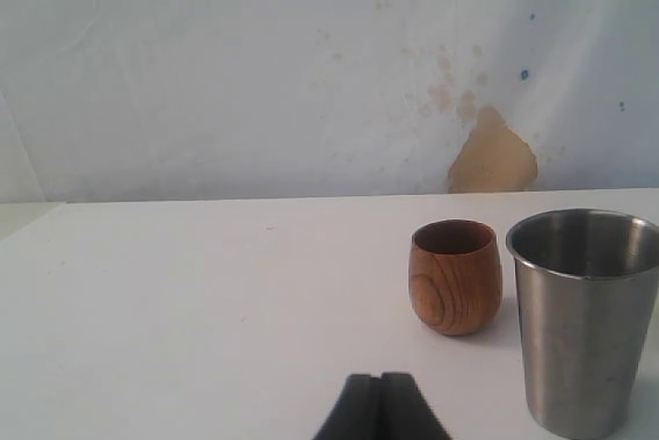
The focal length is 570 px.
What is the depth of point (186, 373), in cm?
43.4
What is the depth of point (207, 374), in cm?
43.0
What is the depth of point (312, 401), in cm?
39.3
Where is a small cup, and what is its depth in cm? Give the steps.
Position in the image: (455, 275)
Opposite edges: (455, 220), (455, 334)
Size in pixels = 334 - 220 = 114 px
True size ≈ 8.7 cm
Distance = focal length × true size / size in pixels = 570 × 8.7 / 114 = 43.5 cm
